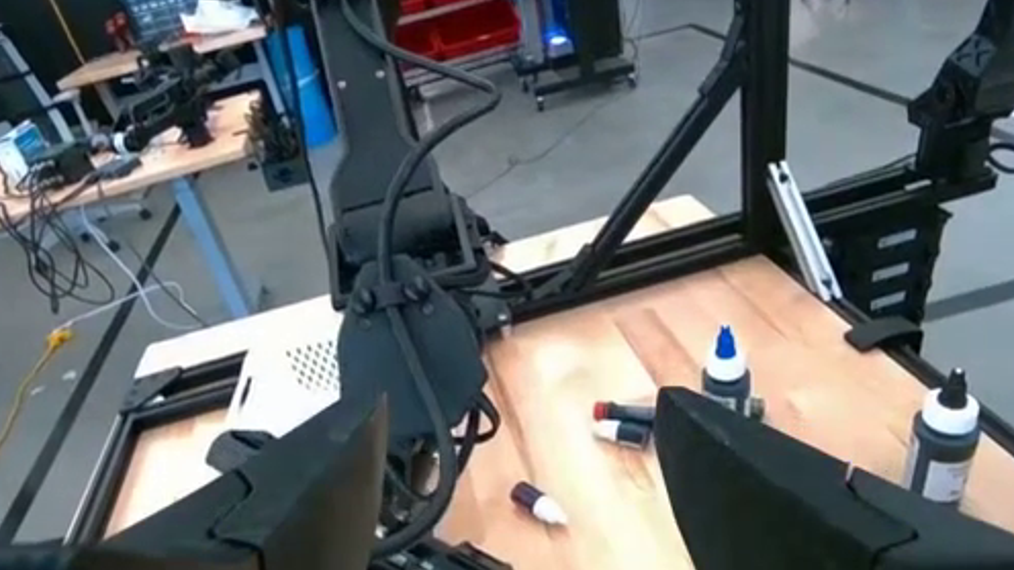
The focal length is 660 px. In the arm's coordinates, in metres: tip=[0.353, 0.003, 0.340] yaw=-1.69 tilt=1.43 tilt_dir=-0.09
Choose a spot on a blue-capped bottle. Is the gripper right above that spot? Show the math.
Blue-capped bottle: pixel (726, 374)
Spot straight below the gripper: below the image
Offset right in the image ≈ 0.128 m
Offset up in the image ≈ 0.311 m
Image right, in the arm's axes = (cos(yaw), sin(yaw)) = (cos(-1.69), sin(-1.69)) = (-0.119, -0.993)
Image up, in the arm's axes = (-sin(yaw), cos(yaw)) = (0.993, -0.119)
Move = offset right * image right + offset up * image up = 0.128 * (-0.119, -0.993) + 0.311 * (0.993, -0.119) = (0.294, -0.164) m
New position = tip + move = (0.353, 0.003) + (0.294, -0.164) = (0.647, -0.161) m
Length of the move = sqrt(0.294^2 + (-0.164)^2) = 0.337 m
Lined up (within 0.02 m)? 0.337 >= 0.02, so no
